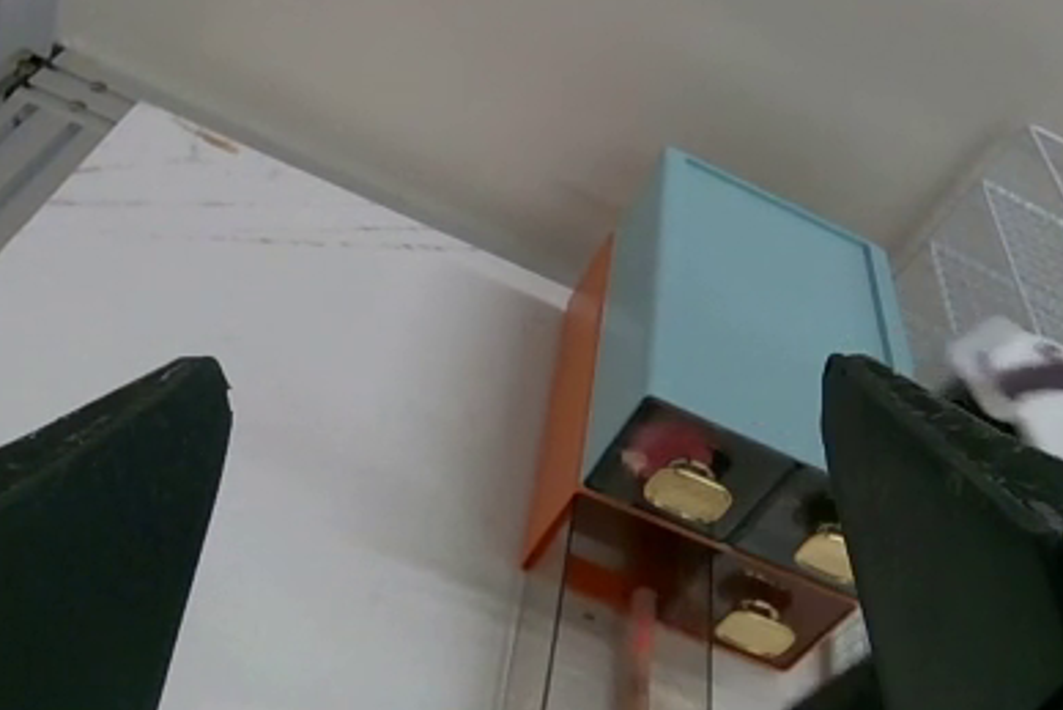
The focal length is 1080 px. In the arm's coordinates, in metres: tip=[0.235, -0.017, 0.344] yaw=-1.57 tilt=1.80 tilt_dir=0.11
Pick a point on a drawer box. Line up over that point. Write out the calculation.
Drawer box: pixel (757, 316)
Spot straight below the gripper: below the image
Offset right in the image ≈ 0.208 m
Offset up in the image ≈ 0.328 m
Image right, in the arm's axes = (cos(yaw), sin(yaw)) = (cos(-1.57), sin(-1.57)) = (0.001, -1.000)
Image up, in the arm's axes = (-sin(yaw), cos(yaw)) = (1.000, 0.001)
Move = offset right × image right + offset up × image up = 0.208 × (0.001, -1.000) + 0.328 × (1.000, 0.001) = (0.328, -0.208) m
New position = tip + move = (0.235, -0.017) + (0.328, -0.208) = (0.563, -0.225) m
Length of the move = √(0.328² + (-0.208)²) = 0.388 m
Lined up before moving (within 0.02 m)? 0.388 ≥ 0.02, so no
